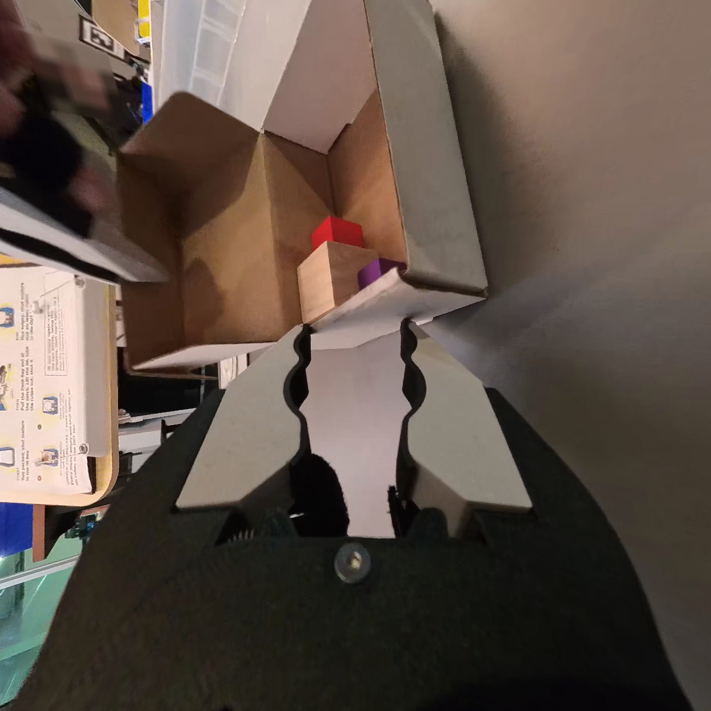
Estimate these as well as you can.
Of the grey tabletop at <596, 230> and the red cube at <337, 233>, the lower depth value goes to the grey tabletop.
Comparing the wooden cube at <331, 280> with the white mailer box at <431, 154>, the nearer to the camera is the white mailer box.
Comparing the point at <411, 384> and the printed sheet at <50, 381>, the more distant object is the printed sheet at <50, 381>.
